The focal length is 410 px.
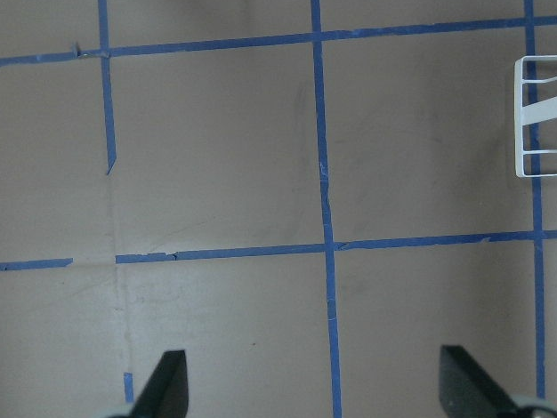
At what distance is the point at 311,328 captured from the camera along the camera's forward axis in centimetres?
48.7

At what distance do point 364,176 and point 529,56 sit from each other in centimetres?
22.2

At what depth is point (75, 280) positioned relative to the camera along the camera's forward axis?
492 millimetres

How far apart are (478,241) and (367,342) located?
0.174 m

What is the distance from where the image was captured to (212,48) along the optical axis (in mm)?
473

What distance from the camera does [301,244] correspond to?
1.581ft

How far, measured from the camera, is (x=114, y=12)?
47.4 cm

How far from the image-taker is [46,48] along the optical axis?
0.478 metres

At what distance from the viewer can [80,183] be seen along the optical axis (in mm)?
486

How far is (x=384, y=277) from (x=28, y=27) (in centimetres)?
50.7

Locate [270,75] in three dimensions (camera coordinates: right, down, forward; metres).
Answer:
(-0.009, -0.153, 0.472)

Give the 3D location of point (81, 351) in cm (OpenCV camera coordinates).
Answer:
(-23.7, 17.2, 49.7)

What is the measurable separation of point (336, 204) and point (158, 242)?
0.698ft

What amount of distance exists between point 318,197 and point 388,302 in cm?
14.7

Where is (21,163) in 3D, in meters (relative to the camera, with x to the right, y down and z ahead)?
(-0.302, -0.054, 0.486)

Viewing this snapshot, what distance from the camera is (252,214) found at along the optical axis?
48.2 centimetres

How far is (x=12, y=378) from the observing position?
502mm

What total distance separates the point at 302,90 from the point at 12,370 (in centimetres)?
48.5
